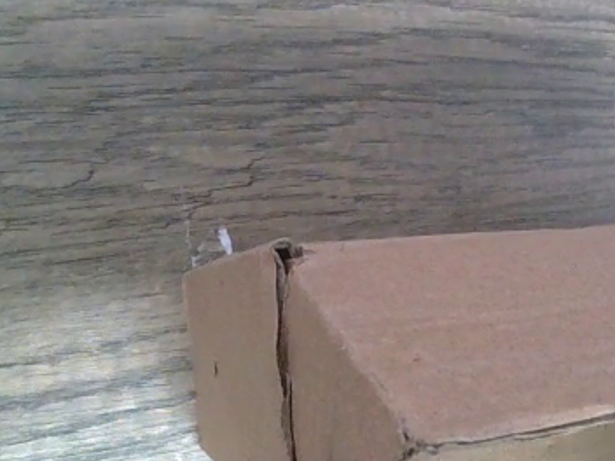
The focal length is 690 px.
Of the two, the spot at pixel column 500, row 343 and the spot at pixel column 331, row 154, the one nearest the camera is the spot at pixel column 500, row 343.
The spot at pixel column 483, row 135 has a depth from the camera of 0.23 meters.
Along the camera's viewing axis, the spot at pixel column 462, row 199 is 0.23 meters out.
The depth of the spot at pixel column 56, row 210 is 0.19 meters.
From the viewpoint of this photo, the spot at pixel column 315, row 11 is 0.22 meters away.
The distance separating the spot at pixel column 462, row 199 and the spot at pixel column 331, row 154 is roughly 0.05 meters.
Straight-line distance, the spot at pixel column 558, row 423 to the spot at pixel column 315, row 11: 0.17 meters.
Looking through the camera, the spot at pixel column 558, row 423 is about 0.08 meters away.
